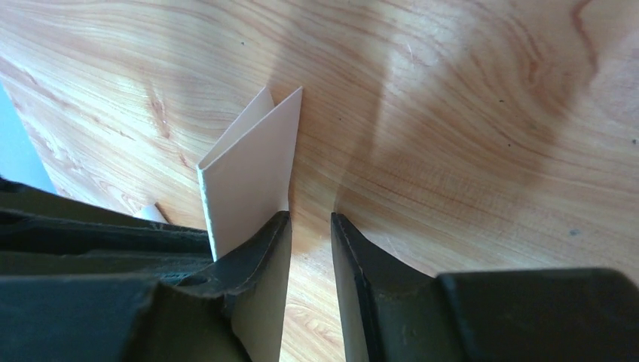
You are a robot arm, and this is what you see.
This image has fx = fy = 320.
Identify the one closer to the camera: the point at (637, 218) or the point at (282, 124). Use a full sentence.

Out of the point at (637, 218) and the point at (282, 124), closest to the camera is the point at (637, 218).

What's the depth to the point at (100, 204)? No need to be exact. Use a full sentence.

The picture puts the point at (100, 204) at a depth of 368mm.

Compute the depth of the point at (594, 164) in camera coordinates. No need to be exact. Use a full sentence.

In this image, the depth of the point at (594, 164) is roughly 84mm.

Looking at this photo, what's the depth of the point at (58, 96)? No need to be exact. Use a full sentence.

The range from the camera to the point at (58, 96) is 291mm.

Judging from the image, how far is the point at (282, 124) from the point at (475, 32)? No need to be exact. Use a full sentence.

In the real scene, the point at (282, 124) and the point at (475, 32) are separated by 72mm, point to point.

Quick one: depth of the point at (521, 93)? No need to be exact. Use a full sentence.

As far as I can tell, the point at (521, 93) is 87mm from the camera.

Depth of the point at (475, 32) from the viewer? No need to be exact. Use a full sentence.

Relative to the camera, the point at (475, 32) sits at a depth of 86mm.

